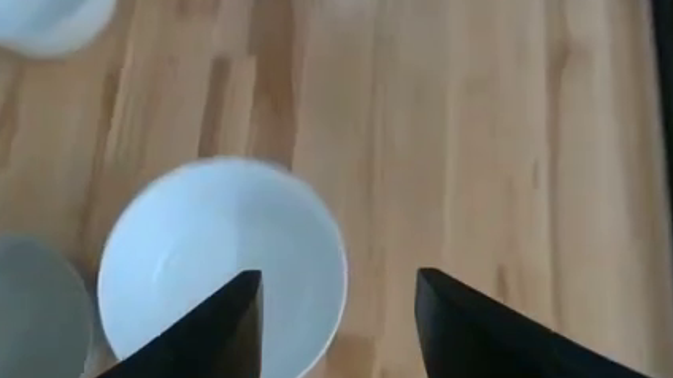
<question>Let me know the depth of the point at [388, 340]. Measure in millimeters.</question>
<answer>417 mm or so.</answer>
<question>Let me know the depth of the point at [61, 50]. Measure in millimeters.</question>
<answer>I'd estimate 475 mm.</answer>
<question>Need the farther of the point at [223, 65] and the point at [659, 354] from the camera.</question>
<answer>Farther: the point at [223, 65]</answer>
